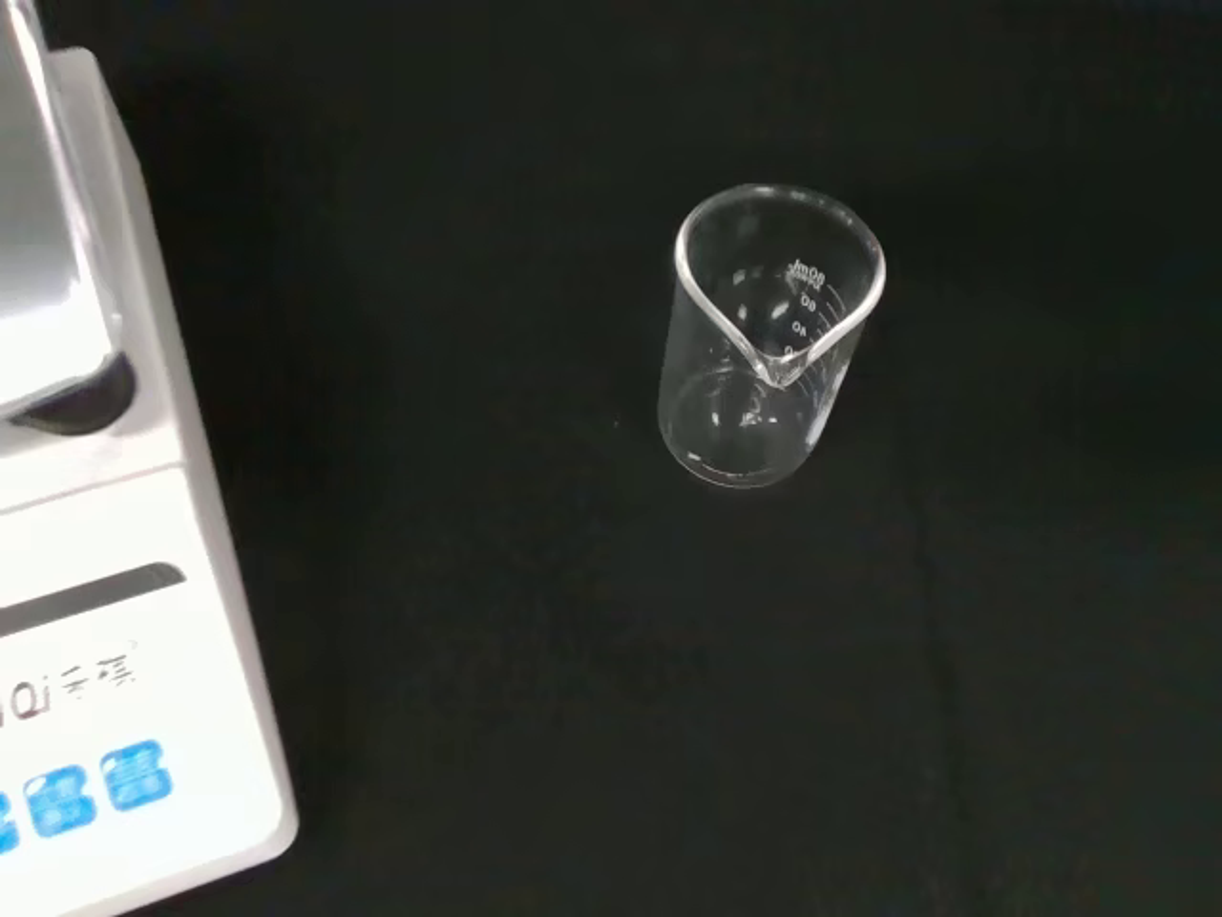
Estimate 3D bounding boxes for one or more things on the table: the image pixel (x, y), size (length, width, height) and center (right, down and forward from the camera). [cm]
- clear glass beaker: [776, 287], [5.5, 5.2, 7.7], [4.0, -3.1, 32.7] cm

